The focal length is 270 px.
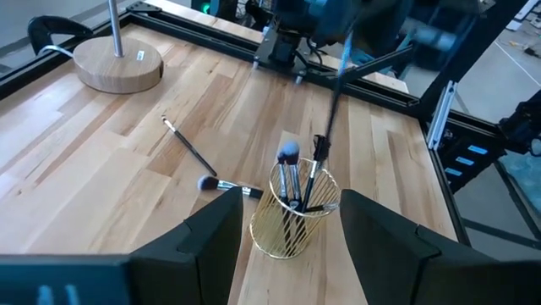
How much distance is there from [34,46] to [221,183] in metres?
0.45

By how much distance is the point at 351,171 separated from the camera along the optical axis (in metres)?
0.48

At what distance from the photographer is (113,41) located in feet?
1.52

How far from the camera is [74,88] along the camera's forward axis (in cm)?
44.8

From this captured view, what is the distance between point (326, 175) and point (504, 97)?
387.5cm

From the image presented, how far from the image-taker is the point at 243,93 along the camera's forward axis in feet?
1.83

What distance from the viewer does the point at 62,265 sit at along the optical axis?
0.111 ft

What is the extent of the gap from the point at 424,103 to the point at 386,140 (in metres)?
0.16

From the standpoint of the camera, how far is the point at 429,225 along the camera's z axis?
1.432 ft

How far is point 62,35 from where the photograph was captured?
0.50 metres

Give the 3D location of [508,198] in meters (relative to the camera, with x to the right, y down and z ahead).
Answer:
(1.779, 0.329, 2.039)

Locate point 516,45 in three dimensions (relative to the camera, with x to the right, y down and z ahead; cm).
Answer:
(429.8, -192.6, 478.2)

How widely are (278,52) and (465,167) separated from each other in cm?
57.0

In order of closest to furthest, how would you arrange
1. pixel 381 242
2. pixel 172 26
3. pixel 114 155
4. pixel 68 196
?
pixel 381 242, pixel 68 196, pixel 114 155, pixel 172 26

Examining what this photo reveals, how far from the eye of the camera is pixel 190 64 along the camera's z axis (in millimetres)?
579

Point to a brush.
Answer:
(227,185)

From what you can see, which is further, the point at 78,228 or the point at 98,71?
the point at 98,71

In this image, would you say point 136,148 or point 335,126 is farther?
point 335,126

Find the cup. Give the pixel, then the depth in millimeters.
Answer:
[296, 221], 286 millimeters
